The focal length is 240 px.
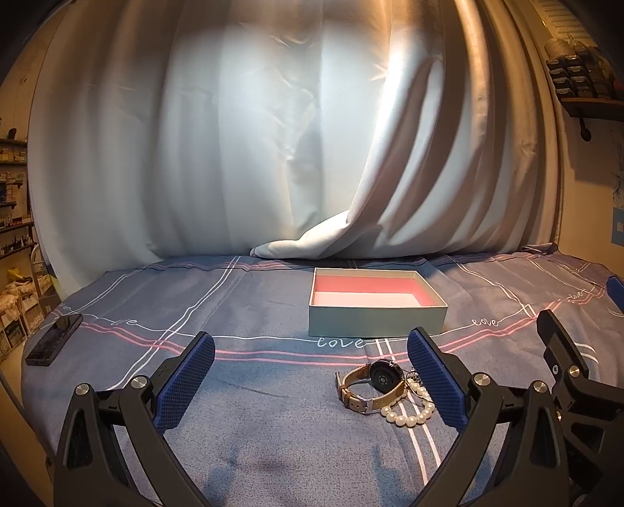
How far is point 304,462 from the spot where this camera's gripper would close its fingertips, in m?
0.12

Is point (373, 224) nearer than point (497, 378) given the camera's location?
No

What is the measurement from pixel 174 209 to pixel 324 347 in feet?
1.69

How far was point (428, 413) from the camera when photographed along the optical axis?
16.8 cm

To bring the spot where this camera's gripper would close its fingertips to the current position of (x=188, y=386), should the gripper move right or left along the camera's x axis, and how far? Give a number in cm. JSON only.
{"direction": "left", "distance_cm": 4.8}

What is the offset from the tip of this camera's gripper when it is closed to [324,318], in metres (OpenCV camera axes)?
(0.016, 0.038, 0.177)

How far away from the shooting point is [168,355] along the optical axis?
25.0cm

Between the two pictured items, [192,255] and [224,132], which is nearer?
[224,132]

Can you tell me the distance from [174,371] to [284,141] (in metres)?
0.56

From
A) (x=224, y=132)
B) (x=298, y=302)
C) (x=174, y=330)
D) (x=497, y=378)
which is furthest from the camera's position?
(x=224, y=132)

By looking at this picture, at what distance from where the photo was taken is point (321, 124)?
0.46 m

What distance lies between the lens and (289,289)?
1.515ft

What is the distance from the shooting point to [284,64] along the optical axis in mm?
419

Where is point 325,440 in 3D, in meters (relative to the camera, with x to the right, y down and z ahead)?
(0.011, 0.144, 0.155)

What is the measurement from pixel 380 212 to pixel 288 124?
0.30 metres

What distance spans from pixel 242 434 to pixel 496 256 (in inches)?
31.26

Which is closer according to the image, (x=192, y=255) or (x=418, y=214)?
(x=418, y=214)

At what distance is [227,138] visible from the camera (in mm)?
454

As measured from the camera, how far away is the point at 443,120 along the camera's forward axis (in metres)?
0.41

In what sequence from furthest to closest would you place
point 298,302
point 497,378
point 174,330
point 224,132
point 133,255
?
point 133,255 → point 224,132 → point 298,302 → point 174,330 → point 497,378

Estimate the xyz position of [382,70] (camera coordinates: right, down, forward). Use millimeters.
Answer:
(156, -427, 388)

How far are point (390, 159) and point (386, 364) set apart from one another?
37.5cm

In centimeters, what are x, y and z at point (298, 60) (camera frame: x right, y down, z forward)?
(-3.3, -48.4, 42.0)

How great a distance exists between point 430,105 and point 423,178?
171 millimetres

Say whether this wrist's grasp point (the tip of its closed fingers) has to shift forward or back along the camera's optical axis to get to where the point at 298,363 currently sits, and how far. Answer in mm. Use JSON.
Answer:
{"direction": "forward", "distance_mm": 126}

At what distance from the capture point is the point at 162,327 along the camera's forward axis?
0.31 metres

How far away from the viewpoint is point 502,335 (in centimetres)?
26.6
